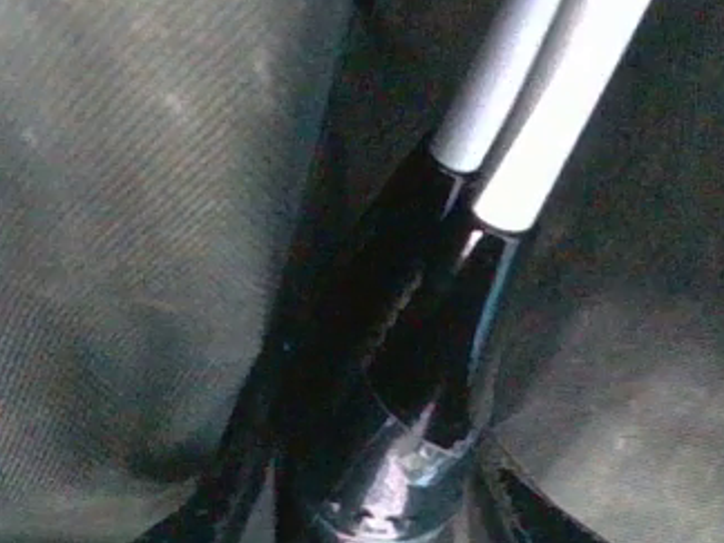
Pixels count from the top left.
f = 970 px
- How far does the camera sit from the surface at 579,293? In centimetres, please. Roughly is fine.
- 15cm
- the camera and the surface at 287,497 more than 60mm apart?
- yes
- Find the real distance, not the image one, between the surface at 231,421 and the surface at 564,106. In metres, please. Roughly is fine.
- 0.06m
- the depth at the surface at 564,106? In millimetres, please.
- 107mm
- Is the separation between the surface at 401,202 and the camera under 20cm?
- yes
